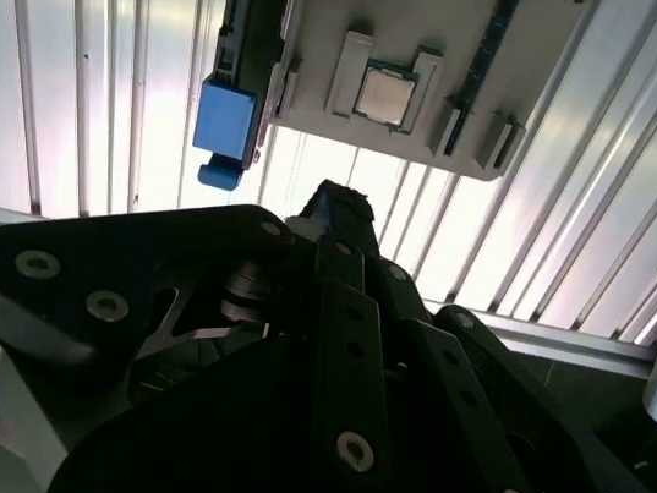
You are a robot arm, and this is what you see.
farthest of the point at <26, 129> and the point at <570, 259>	the point at <570, 259>
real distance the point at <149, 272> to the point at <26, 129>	14 in
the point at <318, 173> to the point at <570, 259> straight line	9 in
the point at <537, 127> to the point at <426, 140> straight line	3 in
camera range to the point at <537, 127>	14 in
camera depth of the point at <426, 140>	14 in
